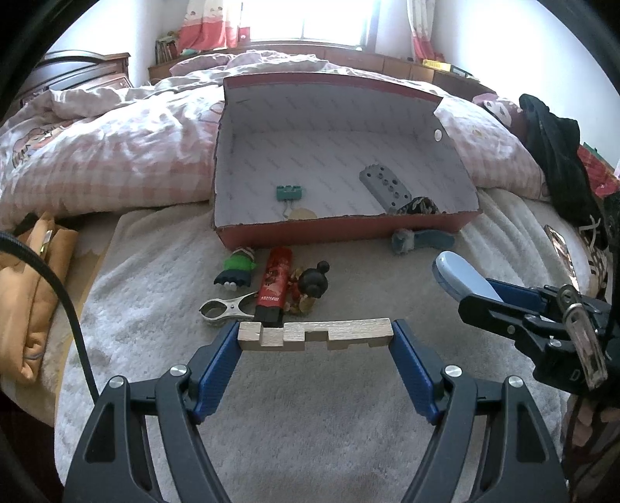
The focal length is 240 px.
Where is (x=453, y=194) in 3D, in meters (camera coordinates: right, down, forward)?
(0.181, -0.086, 0.266)

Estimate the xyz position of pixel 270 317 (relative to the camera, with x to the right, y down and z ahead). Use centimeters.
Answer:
(-2.9, 3.8, 15.0)

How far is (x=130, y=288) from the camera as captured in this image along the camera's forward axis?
0.177m

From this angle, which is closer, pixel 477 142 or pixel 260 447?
pixel 260 447

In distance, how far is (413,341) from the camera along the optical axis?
0.303 feet

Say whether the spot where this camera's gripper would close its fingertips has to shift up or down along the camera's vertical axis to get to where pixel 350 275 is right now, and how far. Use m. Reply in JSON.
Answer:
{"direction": "up", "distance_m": 0.021}

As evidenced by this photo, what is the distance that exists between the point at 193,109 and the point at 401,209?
33.6 cm

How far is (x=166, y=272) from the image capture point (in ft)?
0.635

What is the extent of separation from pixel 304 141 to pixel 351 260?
16.7 cm

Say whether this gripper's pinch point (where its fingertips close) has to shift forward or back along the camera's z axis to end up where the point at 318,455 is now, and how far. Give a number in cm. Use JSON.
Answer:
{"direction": "back", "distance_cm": 2.3}

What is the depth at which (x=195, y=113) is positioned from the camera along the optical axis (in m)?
0.267

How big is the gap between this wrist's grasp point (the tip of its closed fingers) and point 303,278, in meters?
0.040

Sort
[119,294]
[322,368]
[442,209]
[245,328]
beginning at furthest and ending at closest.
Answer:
[442,209] > [119,294] > [322,368] > [245,328]

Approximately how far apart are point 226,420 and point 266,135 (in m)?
0.301

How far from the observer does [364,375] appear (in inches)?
5.74

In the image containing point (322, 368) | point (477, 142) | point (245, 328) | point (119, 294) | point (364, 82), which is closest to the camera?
point (245, 328)

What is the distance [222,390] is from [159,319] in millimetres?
122

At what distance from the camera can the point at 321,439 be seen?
0.115 m

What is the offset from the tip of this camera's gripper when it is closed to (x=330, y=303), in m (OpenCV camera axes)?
(0.012, 0.000, 0.053)

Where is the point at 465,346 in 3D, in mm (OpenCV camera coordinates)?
(125, 72, 159)

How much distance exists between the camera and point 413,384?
7.8cm

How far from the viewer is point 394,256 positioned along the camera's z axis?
8.76 inches

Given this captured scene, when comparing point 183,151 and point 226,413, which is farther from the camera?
point 183,151

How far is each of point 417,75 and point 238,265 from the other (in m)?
2.622

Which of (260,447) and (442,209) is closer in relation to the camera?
(260,447)

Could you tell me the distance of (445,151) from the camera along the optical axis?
26.1 centimetres

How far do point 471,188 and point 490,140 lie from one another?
0.248m
